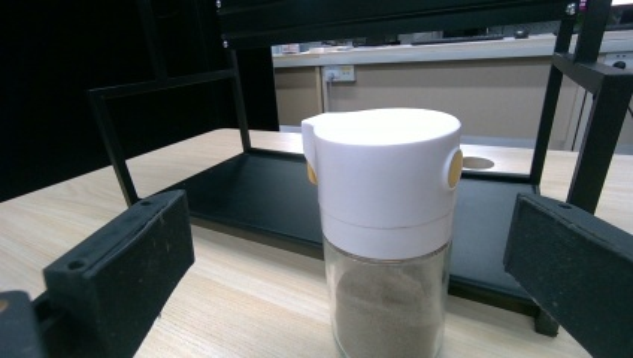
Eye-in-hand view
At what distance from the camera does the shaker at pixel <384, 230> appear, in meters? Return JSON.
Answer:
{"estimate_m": 0.128}
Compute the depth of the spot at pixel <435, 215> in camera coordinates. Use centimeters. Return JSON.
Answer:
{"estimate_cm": 12.9}
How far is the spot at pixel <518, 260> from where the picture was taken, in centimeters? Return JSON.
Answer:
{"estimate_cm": 8.4}
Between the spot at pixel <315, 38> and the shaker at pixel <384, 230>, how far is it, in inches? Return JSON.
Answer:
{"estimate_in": 12.2}
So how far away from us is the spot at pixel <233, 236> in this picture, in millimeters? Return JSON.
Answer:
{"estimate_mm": 314}
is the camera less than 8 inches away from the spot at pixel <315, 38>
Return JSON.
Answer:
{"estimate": false}
